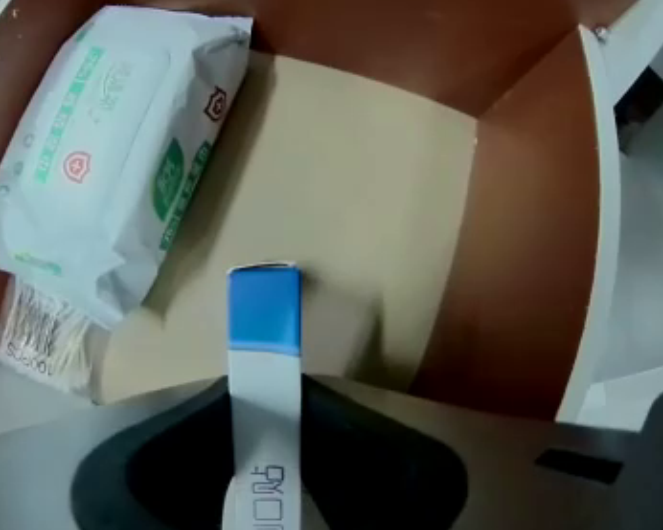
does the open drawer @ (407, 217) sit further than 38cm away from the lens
No
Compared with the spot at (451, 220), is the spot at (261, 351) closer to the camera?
Yes
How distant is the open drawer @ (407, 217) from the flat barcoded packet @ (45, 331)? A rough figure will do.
Around 25cm.
